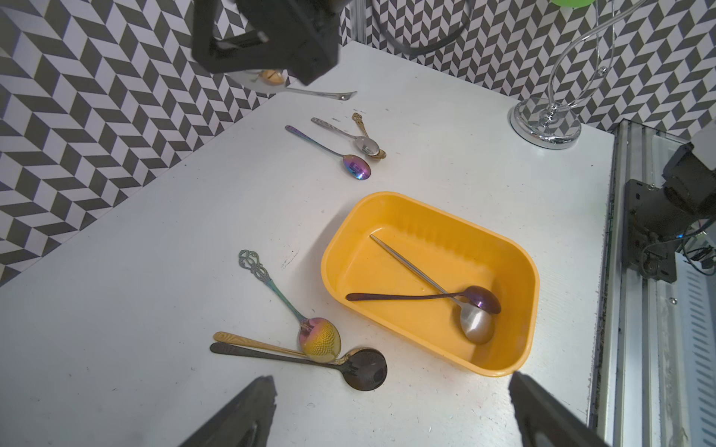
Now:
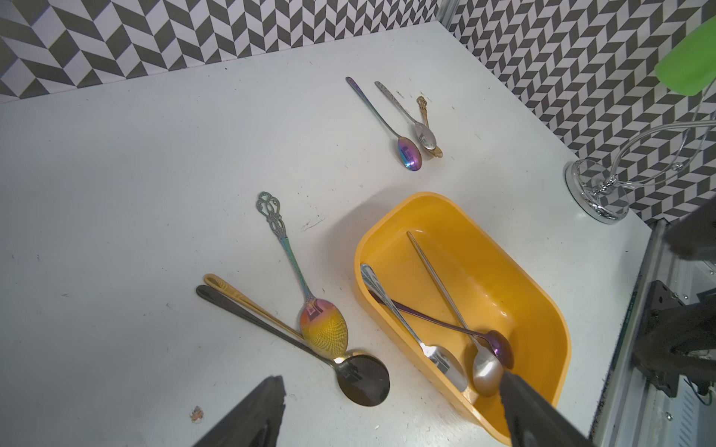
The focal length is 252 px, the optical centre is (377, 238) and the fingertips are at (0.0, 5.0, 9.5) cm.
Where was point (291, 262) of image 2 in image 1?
[279, 298]
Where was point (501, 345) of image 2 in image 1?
[483, 296]
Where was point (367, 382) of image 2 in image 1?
[365, 370]
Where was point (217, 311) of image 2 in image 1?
[231, 359]
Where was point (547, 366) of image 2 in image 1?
[524, 300]
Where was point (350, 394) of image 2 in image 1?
[356, 385]
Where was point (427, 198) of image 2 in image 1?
[374, 199]
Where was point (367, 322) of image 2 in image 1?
[358, 322]
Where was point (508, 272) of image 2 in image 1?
[469, 233]
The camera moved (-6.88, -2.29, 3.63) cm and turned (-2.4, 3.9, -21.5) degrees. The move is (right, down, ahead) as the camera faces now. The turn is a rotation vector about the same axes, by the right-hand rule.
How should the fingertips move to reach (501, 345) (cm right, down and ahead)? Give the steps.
In image 1: (483, 296)
Lens distortion: small
With the camera's turn undone = (483, 296) rotated by (2.4, -3.9, 21.5) degrees = (437, 314)
Disparity in x = 437 − 501 = -64 px
Pixels from centre = 437 − 377 = 60 px
Depth = (focal length × move right − pixels from centre × move ahead) / disparity = (252 × (-6.88) − 60 × 3.63) / (-64) = (-1733.76 − 217.8) / (-64) = -1951.56 / (-64) = 30.5 cm
Right of the camera ≈ 14.8 cm
Down from the camera ≈ 12.0 cm
From the fingertips = (right, down, depth) − fingertips = (14.8, 12.0, 30.5) − (0.0, 5.0, 9.5) = (14.8, 7.0, 21.0) cm
Would the fingertips close on that exact spot? no
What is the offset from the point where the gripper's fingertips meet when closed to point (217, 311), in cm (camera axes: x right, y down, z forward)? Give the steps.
In image 1: (231, 359)
Lens distortion: small
With the camera's turn undone = (231, 359) rotated by (2.4, -3.9, 21.5) degrees = (176, 285)
Disparity in x = 176 − 217 = -41 px
Pixels from centre = 176 − 377 = -201 px
Depth = (focal length × move right − pixels from centre × move ahead) / disparity = (252 × (-6.88) − (-201) × 3.63) / (-41) = (-1733.76 − (-729.63)) / (-41) = -1004.13 / (-41) = 24.5 cm
Right of the camera ≈ -15.8 cm
Down from the camera ≈ 6.6 cm
From the fingertips = (right, down, depth) − fingertips = (-15.8, 6.6, 24.5) − (0.0, 5.0, 9.5) = (-15.8, 1.6, 15.0) cm
Would the fingertips close on that exact spot? no
